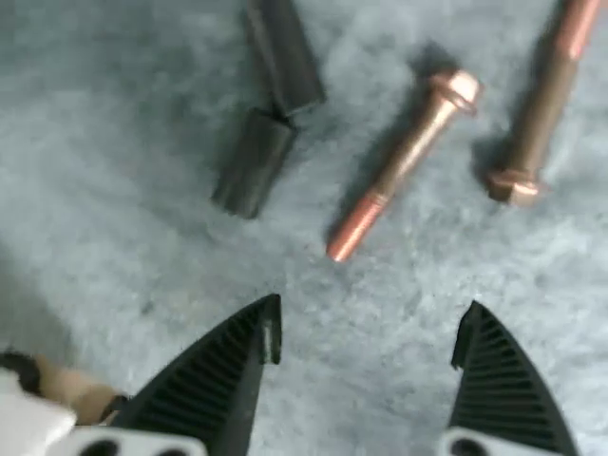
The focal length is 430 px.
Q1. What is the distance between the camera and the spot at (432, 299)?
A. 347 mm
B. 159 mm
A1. B. 159 mm

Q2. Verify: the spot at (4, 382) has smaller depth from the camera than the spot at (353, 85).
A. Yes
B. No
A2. B. No

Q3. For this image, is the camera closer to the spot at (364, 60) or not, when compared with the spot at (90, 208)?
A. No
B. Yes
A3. B. Yes

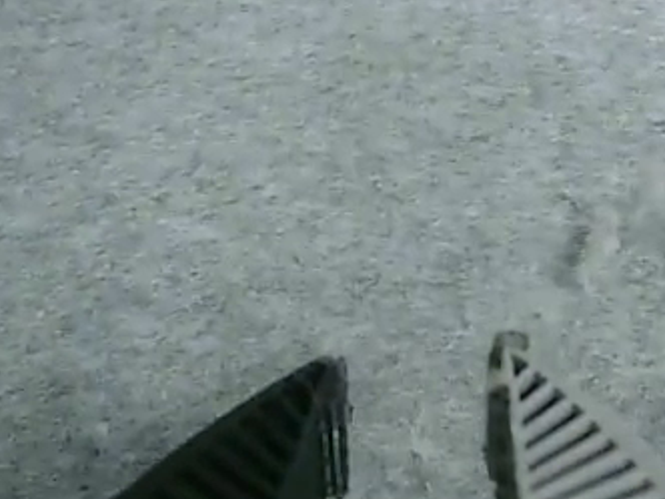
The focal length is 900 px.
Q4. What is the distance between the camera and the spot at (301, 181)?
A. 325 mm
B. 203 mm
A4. A. 325 mm

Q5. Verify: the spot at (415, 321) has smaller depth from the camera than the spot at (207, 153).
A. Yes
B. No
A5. A. Yes

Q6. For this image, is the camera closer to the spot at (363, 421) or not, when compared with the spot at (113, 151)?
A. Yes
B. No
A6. A. Yes

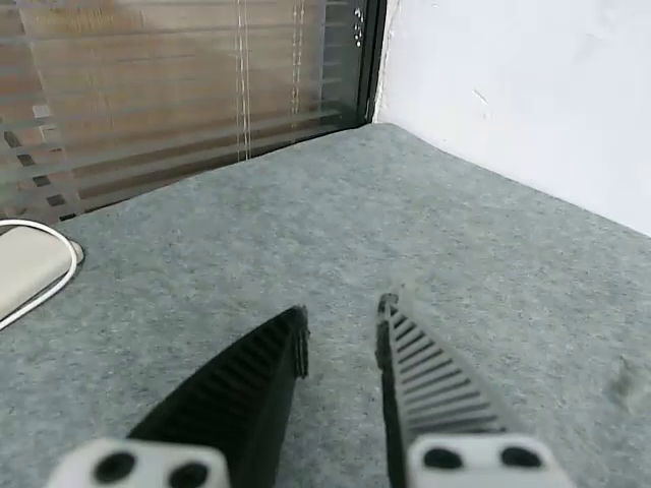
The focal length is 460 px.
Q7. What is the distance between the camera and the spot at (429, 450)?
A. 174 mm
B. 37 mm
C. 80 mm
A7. C. 80 mm

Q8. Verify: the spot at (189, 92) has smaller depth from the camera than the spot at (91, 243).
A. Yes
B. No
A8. B. No

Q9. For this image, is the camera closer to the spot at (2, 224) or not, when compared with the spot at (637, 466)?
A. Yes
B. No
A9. B. No

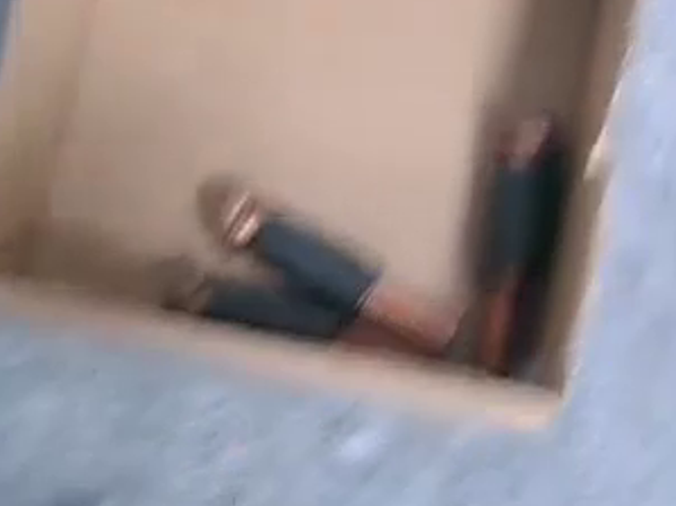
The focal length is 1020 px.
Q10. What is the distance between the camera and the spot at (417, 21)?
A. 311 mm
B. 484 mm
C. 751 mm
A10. A. 311 mm

